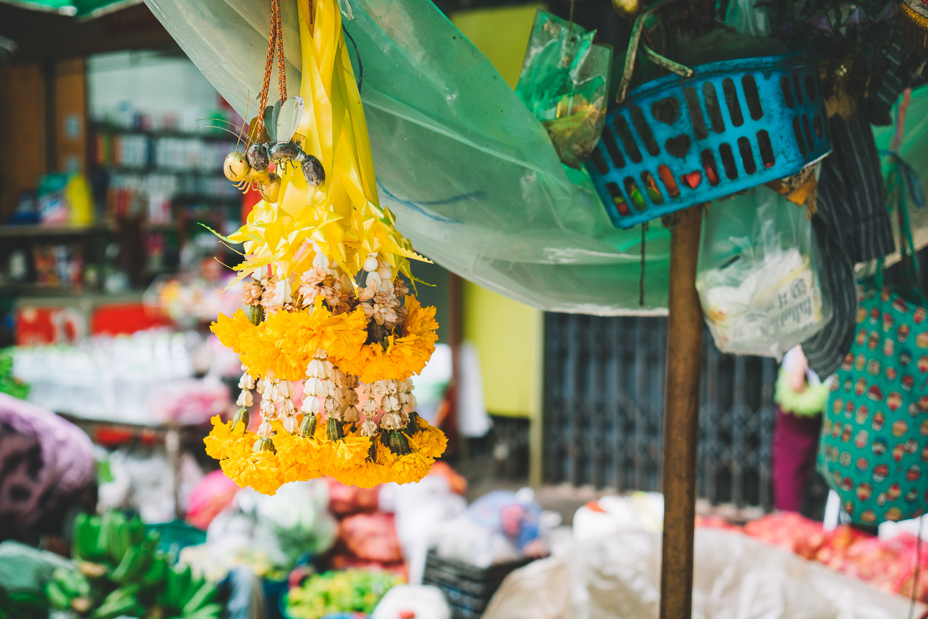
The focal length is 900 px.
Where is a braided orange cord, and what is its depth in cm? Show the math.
Position in the image: (266, 77)
Edge pixels: (257, 134), (272, 2)
Size in the image = sqrt((272 - 257)^2 + (134 - 2)^2) = 133 px
True size ≈ 12.3 cm
Depth = focal length * true size / size in the image = 900 * 12.3 / 133 = 83.2 cm
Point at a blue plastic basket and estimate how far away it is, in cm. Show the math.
Position in the image: (709, 135)
Edge pixels: (594, 180), (820, 94)
Size in the image = sqrt((820 - 594)^2 + (180 - 94)^2) = 242 px
True size ≈ 25.2 cm
Depth = focal length * true size / size in the image = 900 * 25.2 / 242 = 93.7 cm
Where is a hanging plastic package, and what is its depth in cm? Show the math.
Position in the image: (759, 276)
Edge pixels: (750, 194), (770, 355)
Size in the image = sqrt((770 - 750)^2 + (355 - 194)^2) = 162 px
True size ≈ 18.8 cm
Depth = focal length * true size / size in the image = 900 * 18.8 / 162 = 104.4 cm
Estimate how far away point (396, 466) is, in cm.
79.1
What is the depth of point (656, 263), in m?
1.194
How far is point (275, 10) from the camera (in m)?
0.824
